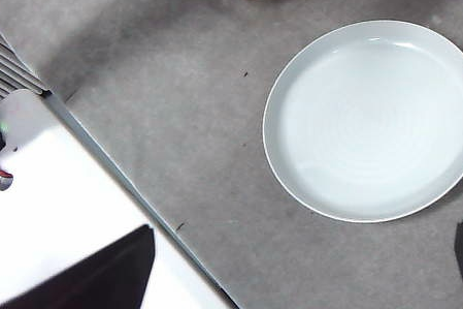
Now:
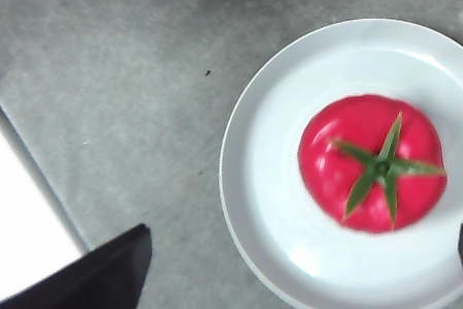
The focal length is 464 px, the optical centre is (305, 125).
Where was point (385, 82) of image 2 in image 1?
[383, 65]
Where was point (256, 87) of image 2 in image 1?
[286, 76]
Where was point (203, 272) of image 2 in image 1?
[251, 215]
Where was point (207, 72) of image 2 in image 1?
[245, 74]
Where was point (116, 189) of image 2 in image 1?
[175, 164]
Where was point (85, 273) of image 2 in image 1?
on the gripper
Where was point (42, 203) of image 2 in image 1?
[112, 183]
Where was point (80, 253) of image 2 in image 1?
[146, 217]
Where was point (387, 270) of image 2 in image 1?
[395, 192]
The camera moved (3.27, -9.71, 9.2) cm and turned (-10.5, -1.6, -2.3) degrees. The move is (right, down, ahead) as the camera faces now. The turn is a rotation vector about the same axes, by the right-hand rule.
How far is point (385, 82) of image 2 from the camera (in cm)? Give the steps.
Match in image 1: (383, 65)
Lens distortion: small
With the camera's turn undone = (383, 65) rotated by (10.5, 1.6, 2.3) degrees = (404, -21)
Parallax in y = -21 - 82 = -103 px
Pixels from centre = -21 - 125 = -146 px
Depth = (focal length × move down - pixels from centre × move ahead) / parallax = (464 × (-9.71) - (-146) × 9.2) / (-103) = (-4505.44 - (-1343.2)) / (-103) = -3162.24 / (-103) = 30.7 cm
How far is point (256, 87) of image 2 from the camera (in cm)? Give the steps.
Match in image 1: (286, 76)
Lens distortion: small
With the camera's turn undone = (286, 76) rotated by (10.5, 1.6, 2.3) degrees = (302, -13)
Parallax in y = -13 - 87 = -100 px
Pixels from centre = -13 - 125 = -138 px
Depth = (focal length × move down - pixels from centre × move ahead) / parallax = (464 × (-9.71) - (-138) × 9.2) / (-100) = (-4505.44 - (-1269.6)) / (-100) = -3235.84 / (-100) = 32.4 cm
